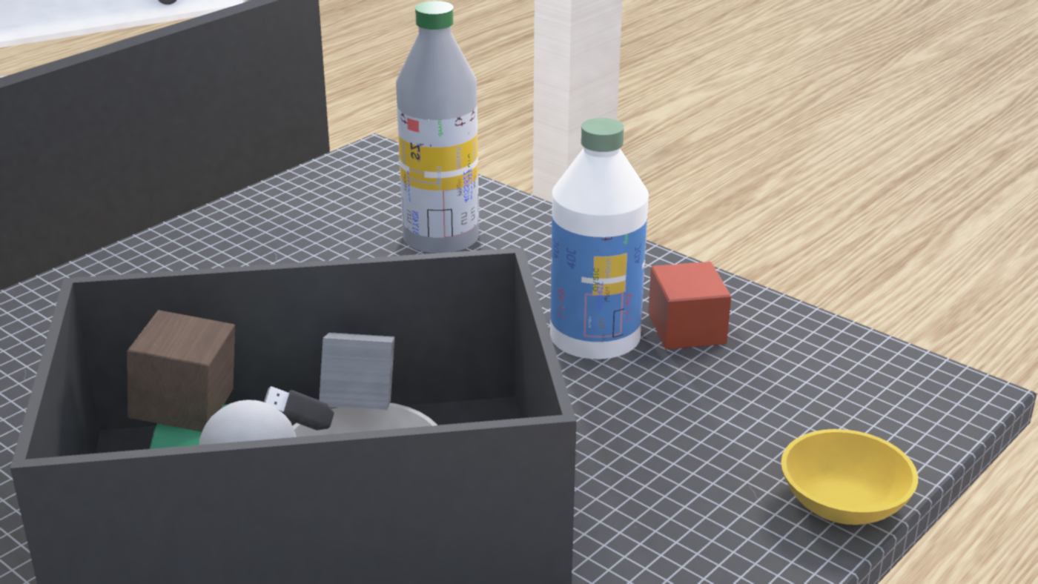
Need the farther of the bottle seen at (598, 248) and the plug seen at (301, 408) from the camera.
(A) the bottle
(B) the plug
A
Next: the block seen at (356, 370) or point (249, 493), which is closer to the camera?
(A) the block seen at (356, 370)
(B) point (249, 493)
B
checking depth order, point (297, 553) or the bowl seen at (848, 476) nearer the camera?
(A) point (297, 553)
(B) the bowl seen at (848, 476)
A
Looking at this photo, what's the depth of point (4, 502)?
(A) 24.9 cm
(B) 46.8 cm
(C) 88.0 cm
C
